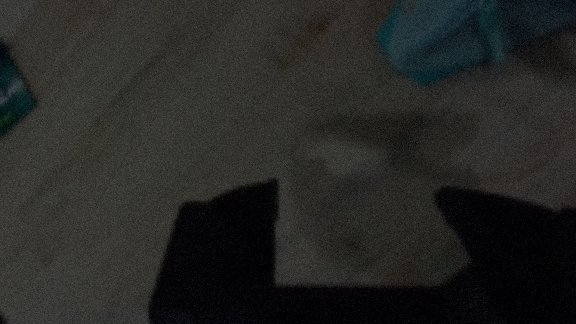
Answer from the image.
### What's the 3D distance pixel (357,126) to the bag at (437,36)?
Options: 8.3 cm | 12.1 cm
12.1 cm

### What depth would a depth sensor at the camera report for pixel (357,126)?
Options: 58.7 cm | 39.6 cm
39.6 cm

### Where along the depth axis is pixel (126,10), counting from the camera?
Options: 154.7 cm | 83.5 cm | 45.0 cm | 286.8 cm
45.0 cm

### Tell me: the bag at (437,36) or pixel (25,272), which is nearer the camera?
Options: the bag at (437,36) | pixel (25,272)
the bag at (437,36)

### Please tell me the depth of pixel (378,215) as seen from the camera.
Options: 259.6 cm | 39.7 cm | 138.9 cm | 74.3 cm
39.7 cm

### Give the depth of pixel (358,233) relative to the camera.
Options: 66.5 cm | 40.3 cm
40.3 cm

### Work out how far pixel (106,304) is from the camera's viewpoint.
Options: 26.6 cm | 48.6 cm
48.6 cm

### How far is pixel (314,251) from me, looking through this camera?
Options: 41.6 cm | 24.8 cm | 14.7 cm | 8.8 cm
41.6 cm

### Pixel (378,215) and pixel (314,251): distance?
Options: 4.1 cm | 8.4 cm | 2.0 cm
8.4 cm

